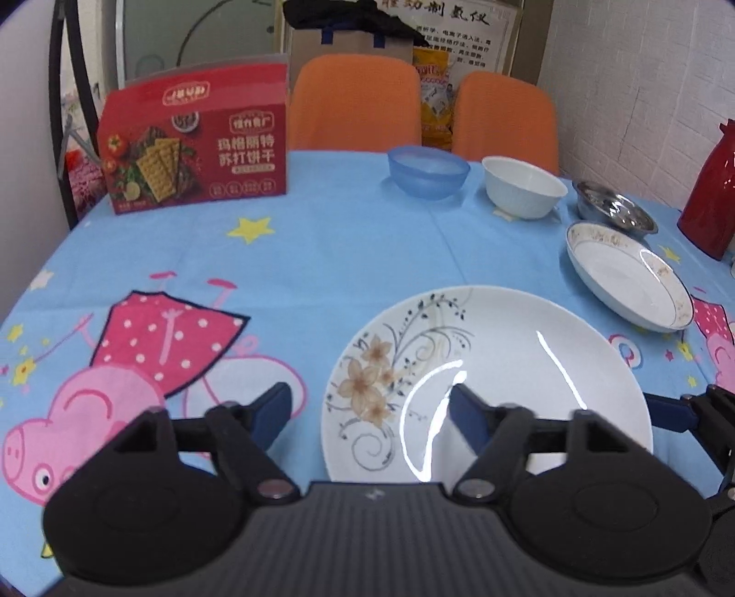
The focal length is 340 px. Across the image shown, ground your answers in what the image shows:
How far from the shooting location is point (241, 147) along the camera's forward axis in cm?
31.8

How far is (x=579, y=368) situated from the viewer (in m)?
0.172

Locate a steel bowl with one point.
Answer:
(616,211)

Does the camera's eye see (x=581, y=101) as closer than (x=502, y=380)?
No

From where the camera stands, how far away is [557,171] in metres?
0.950

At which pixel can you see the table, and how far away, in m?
(321,248), 0.301 m

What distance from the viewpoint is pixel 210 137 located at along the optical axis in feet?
0.984

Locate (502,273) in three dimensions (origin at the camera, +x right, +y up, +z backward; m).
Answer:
(0.113, 0.029, -0.300)

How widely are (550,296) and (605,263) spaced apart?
0.419ft

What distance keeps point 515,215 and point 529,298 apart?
23.6cm

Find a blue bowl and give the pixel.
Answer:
[426,169]

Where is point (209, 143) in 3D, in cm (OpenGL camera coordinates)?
(-18.2, 17.4, -30.4)

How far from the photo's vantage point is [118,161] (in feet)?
0.919

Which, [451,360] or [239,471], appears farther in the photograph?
[451,360]

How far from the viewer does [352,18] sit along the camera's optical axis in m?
0.832

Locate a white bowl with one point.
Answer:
(524,185)

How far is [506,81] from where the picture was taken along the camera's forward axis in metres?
0.828

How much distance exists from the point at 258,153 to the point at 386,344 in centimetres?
27.5

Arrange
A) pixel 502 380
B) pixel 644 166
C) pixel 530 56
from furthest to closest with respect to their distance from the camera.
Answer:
pixel 530 56 > pixel 644 166 > pixel 502 380

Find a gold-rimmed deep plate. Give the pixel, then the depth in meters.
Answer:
(630, 285), 0.315 meters

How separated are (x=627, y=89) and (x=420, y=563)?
1.209 meters

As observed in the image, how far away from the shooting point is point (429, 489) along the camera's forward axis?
0.061 metres

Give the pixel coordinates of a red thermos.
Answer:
(709, 202)
